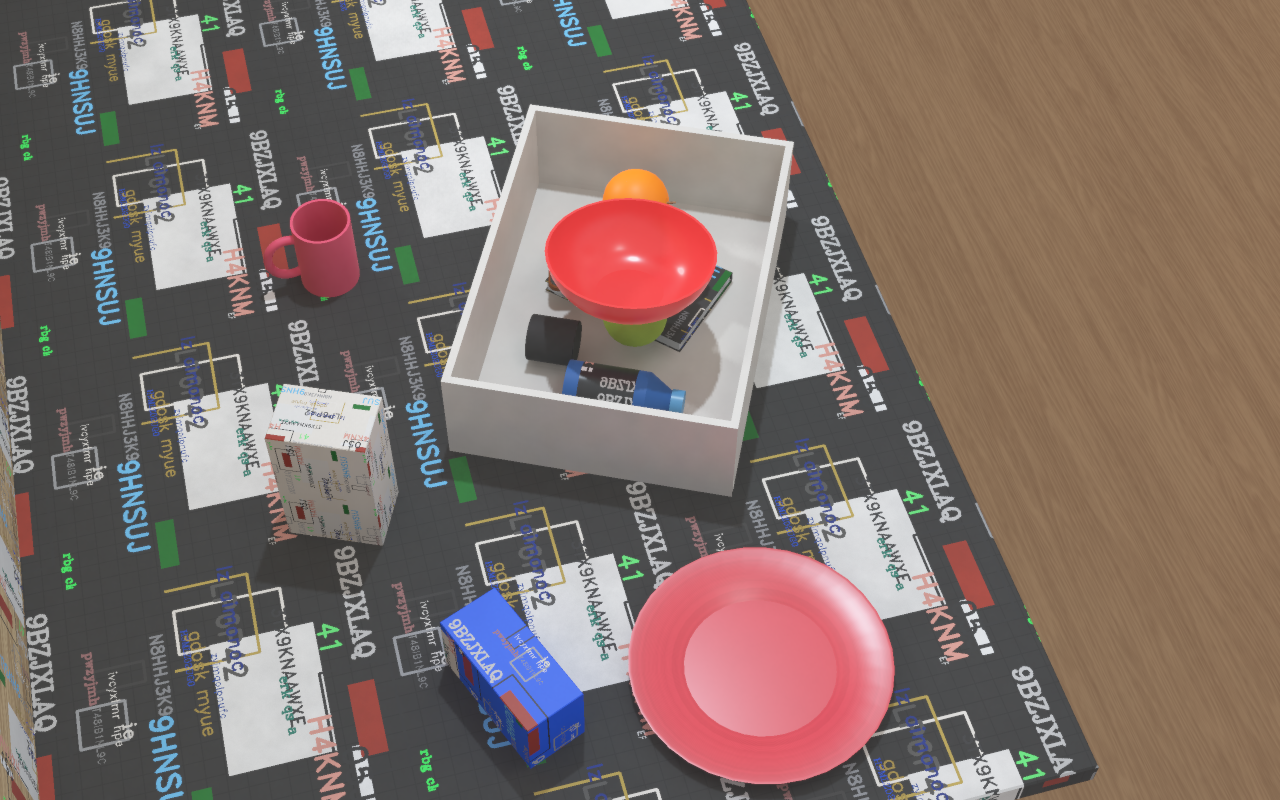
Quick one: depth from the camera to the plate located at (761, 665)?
6 feet.

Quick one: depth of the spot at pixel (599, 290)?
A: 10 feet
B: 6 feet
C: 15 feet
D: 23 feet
B

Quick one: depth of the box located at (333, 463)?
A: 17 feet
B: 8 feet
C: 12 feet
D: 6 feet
D

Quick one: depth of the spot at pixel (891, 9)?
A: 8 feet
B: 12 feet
B

